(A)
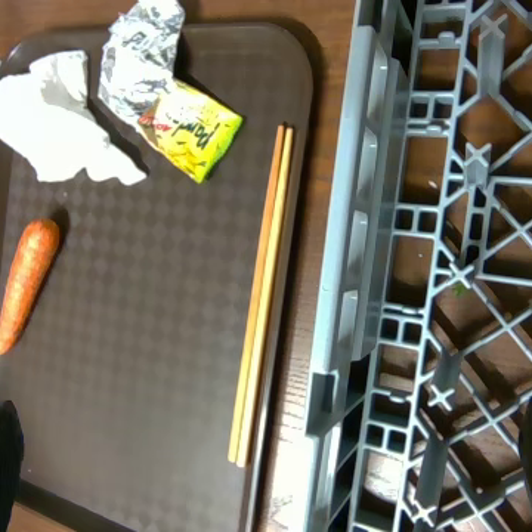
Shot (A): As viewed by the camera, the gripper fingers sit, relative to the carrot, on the right.
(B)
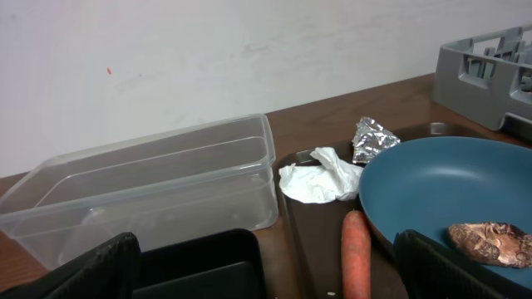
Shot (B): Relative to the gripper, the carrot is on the right.
